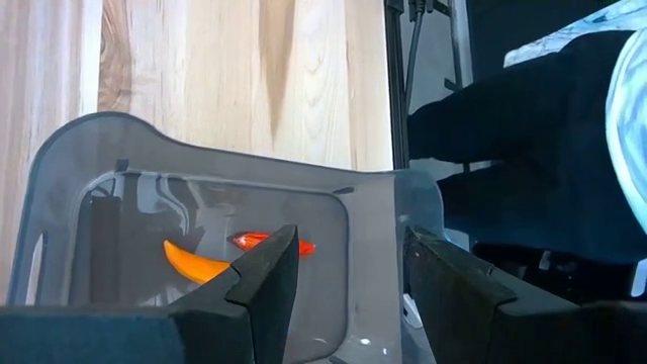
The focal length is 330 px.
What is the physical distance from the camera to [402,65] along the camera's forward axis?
1.060 ft

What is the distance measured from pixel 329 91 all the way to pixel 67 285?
21.0cm

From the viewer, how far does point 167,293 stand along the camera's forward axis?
18.4 cm

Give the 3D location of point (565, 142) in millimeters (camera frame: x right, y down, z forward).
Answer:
(406, -72, 549)

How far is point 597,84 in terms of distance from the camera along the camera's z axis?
513 mm

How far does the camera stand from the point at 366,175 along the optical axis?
207 millimetres

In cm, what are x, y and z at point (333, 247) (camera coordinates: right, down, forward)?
(0.6, 4.8, 25.4)

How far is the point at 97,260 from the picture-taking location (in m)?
0.167

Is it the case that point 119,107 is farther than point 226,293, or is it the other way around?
point 119,107

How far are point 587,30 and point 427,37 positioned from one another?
2.364ft

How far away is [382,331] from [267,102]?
0.204m

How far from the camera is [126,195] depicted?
0.177 m

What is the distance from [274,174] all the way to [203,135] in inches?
1.97

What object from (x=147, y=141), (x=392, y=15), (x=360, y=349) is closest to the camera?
(x=147, y=141)

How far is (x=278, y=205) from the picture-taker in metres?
0.230

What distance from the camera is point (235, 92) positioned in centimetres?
22.0

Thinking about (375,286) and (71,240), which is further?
(375,286)
